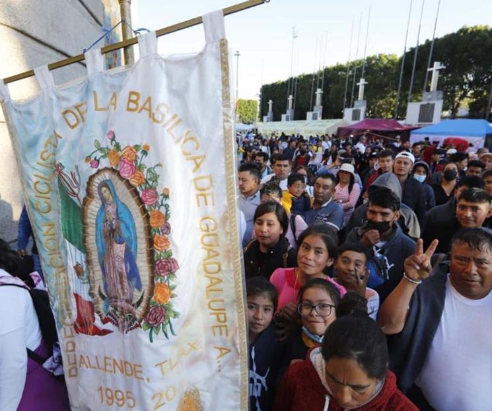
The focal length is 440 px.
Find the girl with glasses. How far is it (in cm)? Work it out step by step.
Location: (311, 319)
Edge pixels: (281, 374), (327, 281)
Apparent span = √((327 − 281)² + (374 − 281)²) = 104 px
True span ≈ 38.6 cm
Distance from the camera = focal length × true span / apparent span = 440 × 38.6 / 104 = 163.3 cm
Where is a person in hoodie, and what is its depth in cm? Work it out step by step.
Location: (384, 241)
Edge pixels: (380, 187), (384, 299)
Apparent span = √((384 − 380)² + (299 − 187)²) = 112 px
True span ≈ 55.8 cm
Distance from the camera = focal length × true span / apparent span = 440 × 55.8 / 112 = 219.2 cm
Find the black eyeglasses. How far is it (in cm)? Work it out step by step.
Location: (317, 307)
Edge pixels: (297, 308), (335, 307)
Apparent span = √((335 − 297)² + (308 − 307)²) = 38 px
True span ≈ 13.8 cm
Distance from the camera = focal length × true span / apparent span = 440 × 13.8 / 38 = 159.8 cm
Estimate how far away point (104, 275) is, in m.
1.368
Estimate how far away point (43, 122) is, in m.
1.410
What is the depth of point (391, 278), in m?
2.112
